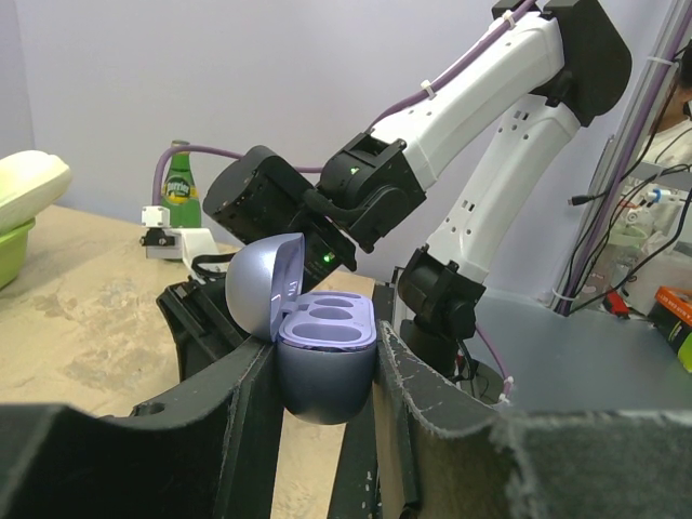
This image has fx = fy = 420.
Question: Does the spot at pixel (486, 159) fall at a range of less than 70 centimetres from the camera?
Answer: yes

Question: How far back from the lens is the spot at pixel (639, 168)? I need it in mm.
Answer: Maybe 658 millimetres.

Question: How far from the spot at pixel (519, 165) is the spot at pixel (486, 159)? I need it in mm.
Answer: It's about 38 millimetres.

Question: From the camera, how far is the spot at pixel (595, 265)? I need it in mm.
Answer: I'd say 740 millimetres.

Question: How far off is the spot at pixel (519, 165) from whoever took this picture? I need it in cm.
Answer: Roughly 41.8 centimetres from the viewpoint.

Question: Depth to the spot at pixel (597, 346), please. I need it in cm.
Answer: Roughly 66.6 centimetres.

